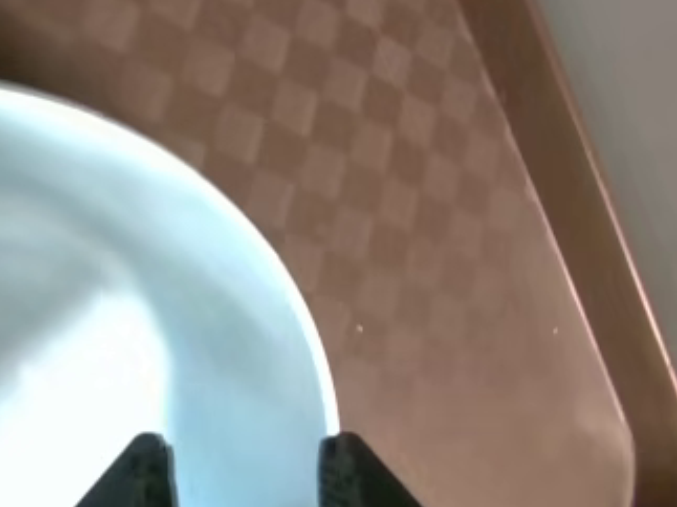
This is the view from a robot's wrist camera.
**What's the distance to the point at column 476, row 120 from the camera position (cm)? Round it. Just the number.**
21

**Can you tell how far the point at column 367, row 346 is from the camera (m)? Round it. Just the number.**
0.18

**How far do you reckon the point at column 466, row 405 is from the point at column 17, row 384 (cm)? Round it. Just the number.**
13

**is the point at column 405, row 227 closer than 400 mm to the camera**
Yes

